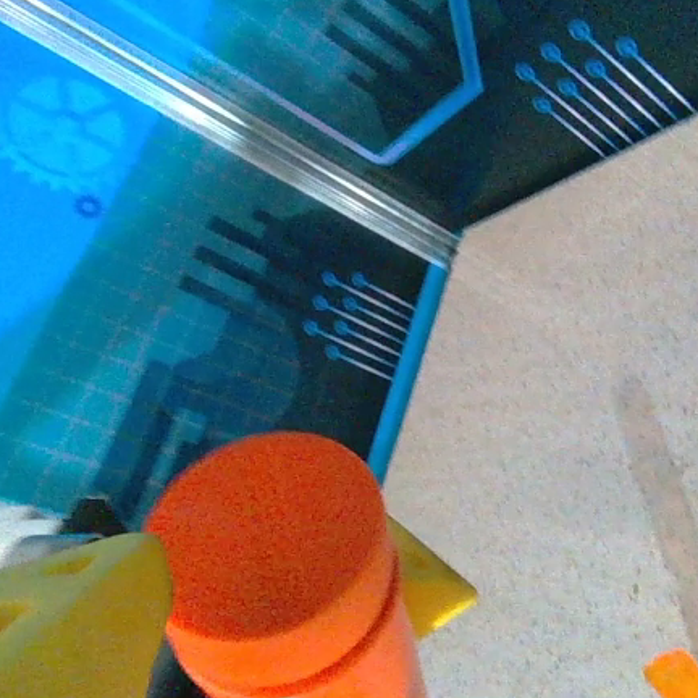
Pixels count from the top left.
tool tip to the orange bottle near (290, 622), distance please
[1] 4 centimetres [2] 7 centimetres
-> 1
